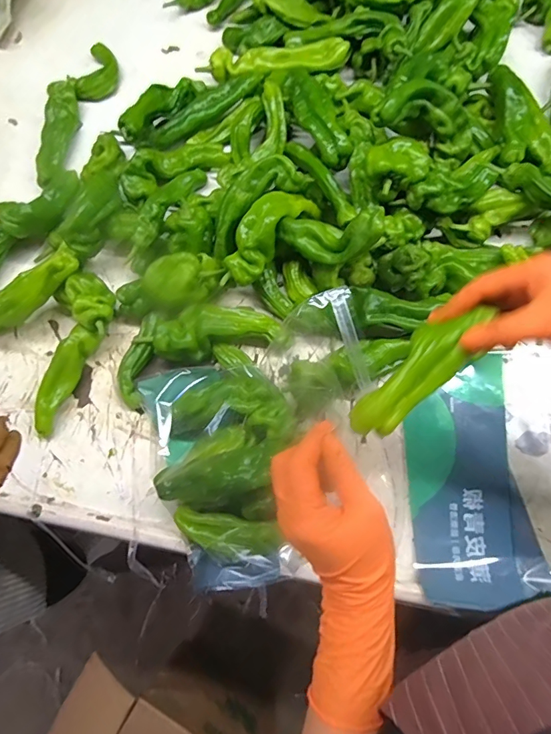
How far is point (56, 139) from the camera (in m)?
0.612
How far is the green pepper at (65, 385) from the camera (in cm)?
53.2
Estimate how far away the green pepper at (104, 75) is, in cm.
66.3
